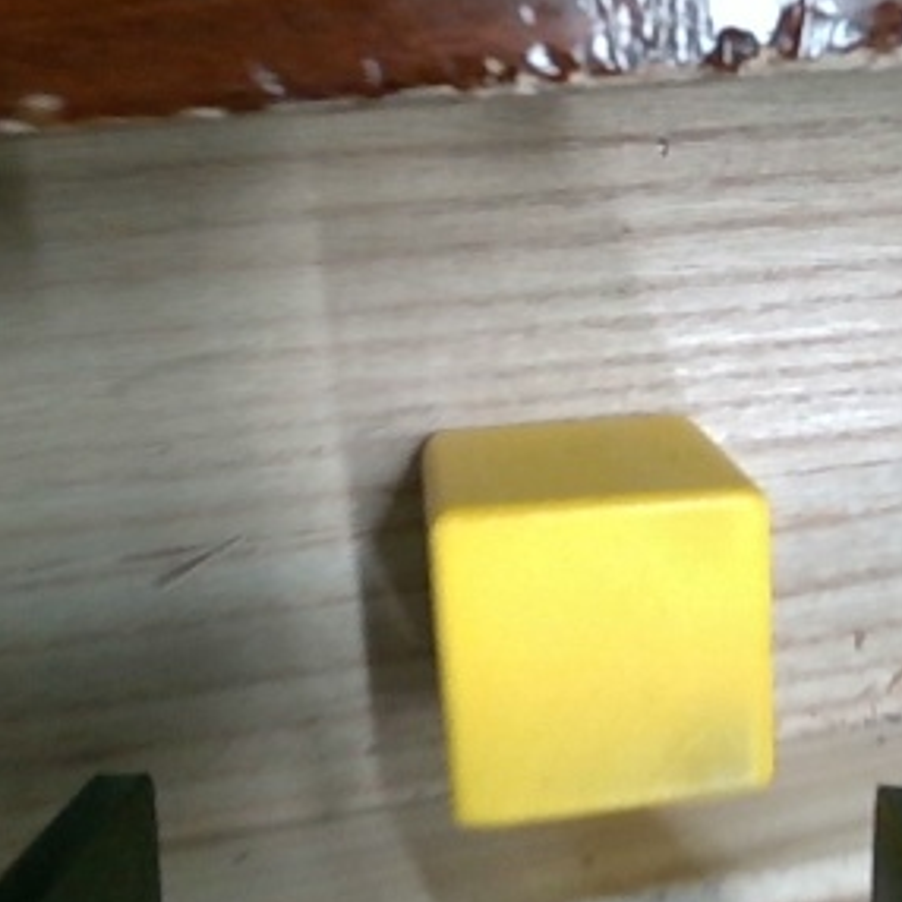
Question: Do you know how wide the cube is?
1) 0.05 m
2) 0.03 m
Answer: 1

